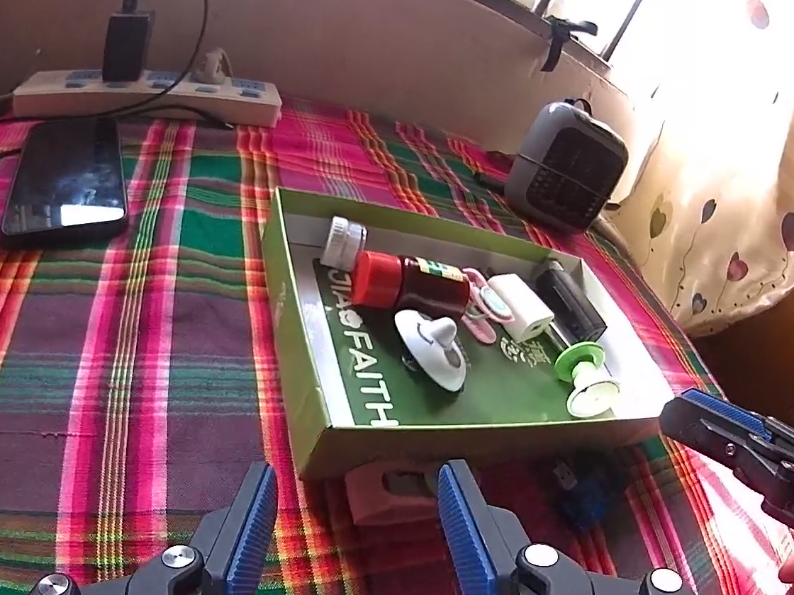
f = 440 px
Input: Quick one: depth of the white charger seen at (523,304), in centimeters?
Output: I'd say 24.7 centimeters.
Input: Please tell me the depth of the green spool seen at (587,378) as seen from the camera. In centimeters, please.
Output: It's roughly 21.6 centimeters from the lens.
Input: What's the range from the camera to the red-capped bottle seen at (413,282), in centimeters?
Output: It's about 20.8 centimeters away.
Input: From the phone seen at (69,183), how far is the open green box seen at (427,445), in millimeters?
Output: approx 241 millimeters
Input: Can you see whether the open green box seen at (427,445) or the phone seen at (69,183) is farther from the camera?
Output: The phone lies farther out.
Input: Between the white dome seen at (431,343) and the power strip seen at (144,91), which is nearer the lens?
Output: That's the white dome.
